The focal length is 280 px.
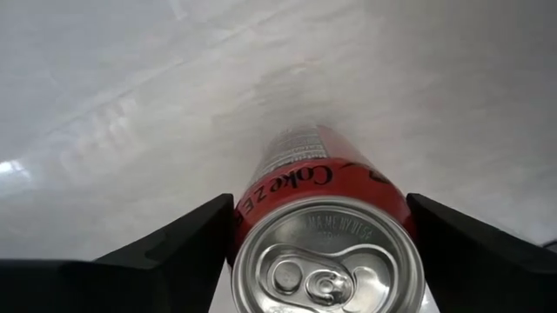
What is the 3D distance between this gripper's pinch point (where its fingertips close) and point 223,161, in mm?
102

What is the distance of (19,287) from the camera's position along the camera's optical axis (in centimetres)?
3.8

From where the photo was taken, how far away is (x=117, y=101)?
18.5 centimetres

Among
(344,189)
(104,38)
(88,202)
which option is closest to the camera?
(344,189)

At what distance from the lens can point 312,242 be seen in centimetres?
7.8

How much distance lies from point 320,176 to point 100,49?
175mm

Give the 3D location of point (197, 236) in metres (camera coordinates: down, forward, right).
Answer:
(0.021, 0.078, -0.023)

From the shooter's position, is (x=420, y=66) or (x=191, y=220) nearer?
(x=191, y=220)

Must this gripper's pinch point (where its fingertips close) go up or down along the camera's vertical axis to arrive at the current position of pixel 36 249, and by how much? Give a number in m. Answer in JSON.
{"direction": "down", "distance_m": 0.048}

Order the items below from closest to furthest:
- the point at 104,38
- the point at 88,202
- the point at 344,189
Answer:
the point at 344,189 → the point at 104,38 → the point at 88,202

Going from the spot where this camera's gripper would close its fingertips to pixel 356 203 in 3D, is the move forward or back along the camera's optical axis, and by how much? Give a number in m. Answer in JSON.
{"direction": "back", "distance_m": 0.034}

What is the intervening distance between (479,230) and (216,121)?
0.158 metres

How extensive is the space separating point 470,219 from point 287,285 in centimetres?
5.4

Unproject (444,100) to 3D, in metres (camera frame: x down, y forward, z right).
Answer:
(-0.040, 0.189, 0.110)

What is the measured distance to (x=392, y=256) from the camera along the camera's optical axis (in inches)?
3.00

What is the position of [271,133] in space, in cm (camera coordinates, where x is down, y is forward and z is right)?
(-1.8, 19.3, -0.7)

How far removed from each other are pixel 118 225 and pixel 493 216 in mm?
279

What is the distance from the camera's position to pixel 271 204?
80 millimetres

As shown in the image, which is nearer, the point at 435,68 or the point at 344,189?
the point at 344,189

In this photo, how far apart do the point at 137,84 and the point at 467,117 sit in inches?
8.78

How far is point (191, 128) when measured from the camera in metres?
0.190

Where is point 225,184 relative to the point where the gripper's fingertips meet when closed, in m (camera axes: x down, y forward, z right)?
(-0.001, 0.091, -0.049)

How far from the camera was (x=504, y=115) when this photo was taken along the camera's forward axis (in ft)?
0.630

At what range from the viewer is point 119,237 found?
0.208 metres

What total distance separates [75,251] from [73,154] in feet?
0.248

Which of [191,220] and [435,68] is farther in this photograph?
[435,68]

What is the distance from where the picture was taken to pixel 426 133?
19.4cm
